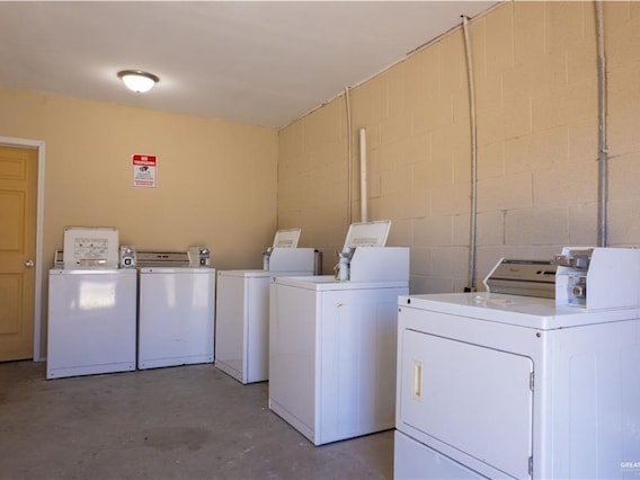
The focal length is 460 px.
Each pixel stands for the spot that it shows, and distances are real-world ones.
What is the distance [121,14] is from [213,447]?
2.73 metres

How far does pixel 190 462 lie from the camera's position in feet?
7.90

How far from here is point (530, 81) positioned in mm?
2582

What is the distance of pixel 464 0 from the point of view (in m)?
2.72

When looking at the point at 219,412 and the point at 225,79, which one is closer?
the point at 219,412

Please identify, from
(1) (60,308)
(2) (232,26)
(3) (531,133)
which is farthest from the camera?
(1) (60,308)

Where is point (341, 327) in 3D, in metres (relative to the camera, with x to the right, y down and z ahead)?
(0.13, 0.51, 2.67)

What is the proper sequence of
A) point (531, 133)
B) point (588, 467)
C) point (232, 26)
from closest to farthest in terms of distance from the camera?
point (588, 467) < point (531, 133) < point (232, 26)

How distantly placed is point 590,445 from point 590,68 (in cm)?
177

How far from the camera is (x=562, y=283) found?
1774 millimetres

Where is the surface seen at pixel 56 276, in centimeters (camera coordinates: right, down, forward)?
(-224, 31, 391)

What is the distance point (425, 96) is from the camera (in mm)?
3326

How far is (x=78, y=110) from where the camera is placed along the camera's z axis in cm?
459

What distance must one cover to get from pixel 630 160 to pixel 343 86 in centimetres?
261

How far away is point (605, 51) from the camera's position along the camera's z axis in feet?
7.27

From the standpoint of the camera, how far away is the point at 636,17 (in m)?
2.10

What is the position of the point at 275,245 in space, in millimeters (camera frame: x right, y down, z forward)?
(-448, 51, 4614)

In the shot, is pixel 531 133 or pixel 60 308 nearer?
pixel 531 133

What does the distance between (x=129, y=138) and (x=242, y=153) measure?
4.09 ft

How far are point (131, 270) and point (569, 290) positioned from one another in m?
3.60

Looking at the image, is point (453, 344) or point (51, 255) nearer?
point (453, 344)

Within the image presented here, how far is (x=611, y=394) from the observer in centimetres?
166

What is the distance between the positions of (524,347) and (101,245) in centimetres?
411
